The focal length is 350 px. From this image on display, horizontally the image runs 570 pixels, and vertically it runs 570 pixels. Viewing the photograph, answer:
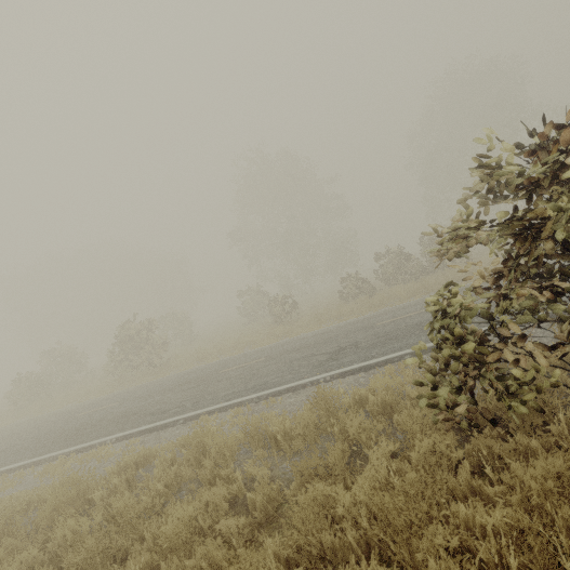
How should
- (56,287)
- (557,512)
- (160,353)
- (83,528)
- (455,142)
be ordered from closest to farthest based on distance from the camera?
(557,512)
(83,528)
(160,353)
(455,142)
(56,287)

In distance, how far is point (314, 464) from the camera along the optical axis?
443cm

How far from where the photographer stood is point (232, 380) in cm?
1076

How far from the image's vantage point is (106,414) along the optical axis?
37.3 ft

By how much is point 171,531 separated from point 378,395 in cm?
357

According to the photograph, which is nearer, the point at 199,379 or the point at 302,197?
the point at 199,379

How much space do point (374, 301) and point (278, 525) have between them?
15.7 metres

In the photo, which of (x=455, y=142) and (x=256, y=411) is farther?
(x=455, y=142)

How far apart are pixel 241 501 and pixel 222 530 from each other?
86 centimetres

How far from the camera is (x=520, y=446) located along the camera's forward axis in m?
4.15

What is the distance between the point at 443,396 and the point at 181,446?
528 centimetres

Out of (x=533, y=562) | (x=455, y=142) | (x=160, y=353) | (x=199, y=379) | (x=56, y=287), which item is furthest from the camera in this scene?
(x=56, y=287)

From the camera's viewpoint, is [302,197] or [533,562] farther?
[302,197]

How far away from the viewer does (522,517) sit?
9.20 feet

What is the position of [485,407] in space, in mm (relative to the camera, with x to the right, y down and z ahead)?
(2589, 1601, 4736)

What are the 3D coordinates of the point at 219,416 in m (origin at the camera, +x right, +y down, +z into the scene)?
(-1.64, 3.22, 8.36)

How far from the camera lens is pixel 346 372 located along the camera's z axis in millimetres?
8490

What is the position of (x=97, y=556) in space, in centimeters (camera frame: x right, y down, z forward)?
(-226, 327, 404)

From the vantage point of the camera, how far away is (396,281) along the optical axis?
69.6ft
